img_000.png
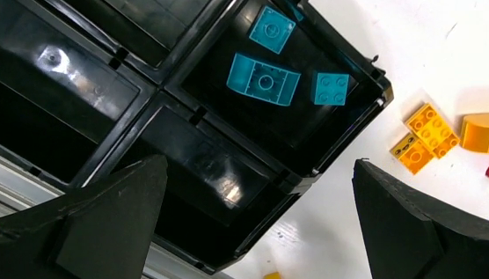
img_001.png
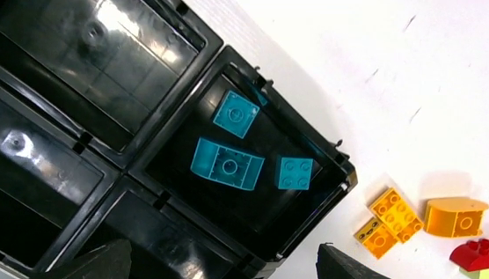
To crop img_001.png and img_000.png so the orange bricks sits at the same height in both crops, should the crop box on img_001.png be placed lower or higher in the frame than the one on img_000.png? Lower.
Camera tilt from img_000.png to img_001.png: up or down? Up.
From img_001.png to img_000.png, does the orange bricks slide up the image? Yes.
